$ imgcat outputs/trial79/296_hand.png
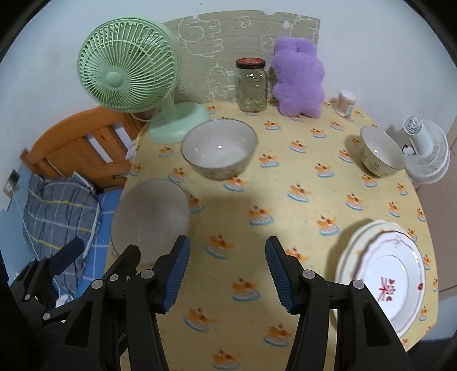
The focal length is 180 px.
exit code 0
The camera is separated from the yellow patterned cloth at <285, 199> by 28.7 cm.
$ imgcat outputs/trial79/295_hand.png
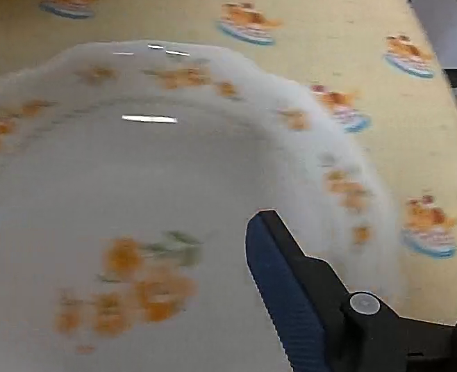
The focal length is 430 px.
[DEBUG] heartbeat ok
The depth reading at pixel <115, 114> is 20.1 cm.
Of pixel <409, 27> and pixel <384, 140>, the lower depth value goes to pixel <384, 140>.
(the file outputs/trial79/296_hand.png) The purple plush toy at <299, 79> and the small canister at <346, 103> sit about 17.3 cm from each other.
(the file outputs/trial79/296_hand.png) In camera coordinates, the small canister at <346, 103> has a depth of 36.2 cm.
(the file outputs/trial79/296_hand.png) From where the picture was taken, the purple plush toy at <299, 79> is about 32.5 cm away.
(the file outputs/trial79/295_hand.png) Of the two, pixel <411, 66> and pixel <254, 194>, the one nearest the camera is pixel <254, 194>.
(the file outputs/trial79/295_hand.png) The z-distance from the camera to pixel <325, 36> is 26.3 cm.
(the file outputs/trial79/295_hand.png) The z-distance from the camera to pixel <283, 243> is 10.4 cm.
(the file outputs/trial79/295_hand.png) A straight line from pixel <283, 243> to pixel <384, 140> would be 15.9 cm long.
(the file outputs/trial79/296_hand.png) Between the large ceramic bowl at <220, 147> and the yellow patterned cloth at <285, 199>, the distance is 15.4 cm.
